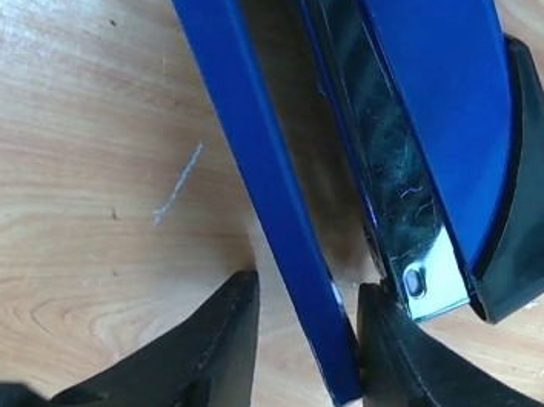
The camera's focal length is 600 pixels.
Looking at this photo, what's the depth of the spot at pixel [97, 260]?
~0.142 meters
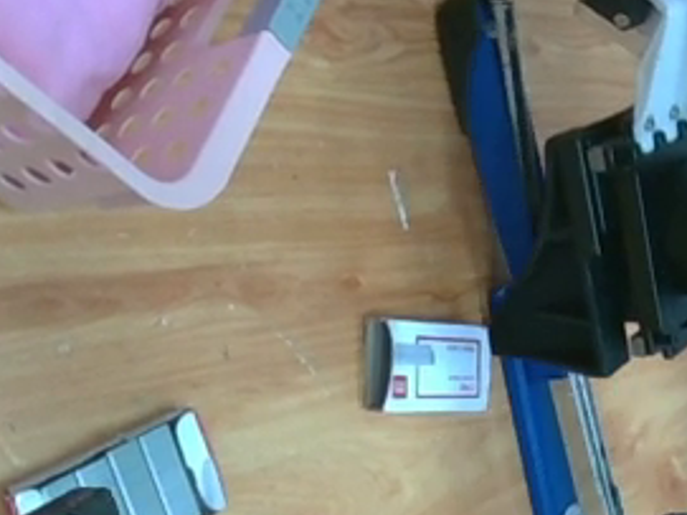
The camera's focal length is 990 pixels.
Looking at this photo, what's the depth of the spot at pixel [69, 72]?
~0.296 meters
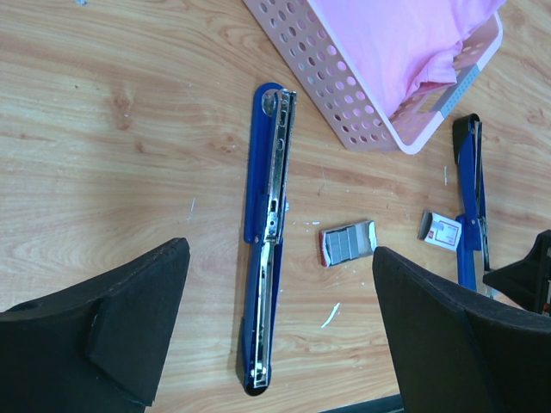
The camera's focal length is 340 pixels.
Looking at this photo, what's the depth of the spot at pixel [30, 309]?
~0.070 meters
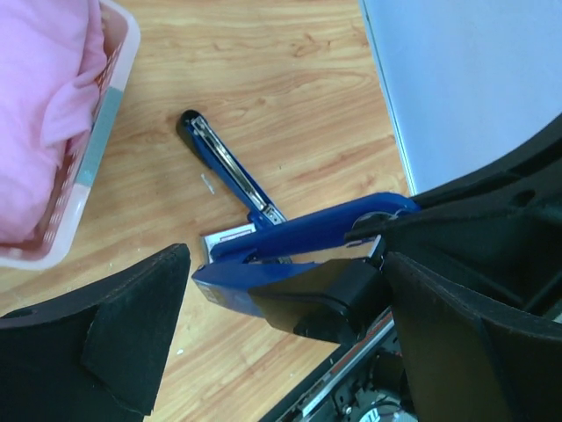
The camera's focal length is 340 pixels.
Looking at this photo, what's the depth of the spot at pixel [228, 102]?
~0.418 meters
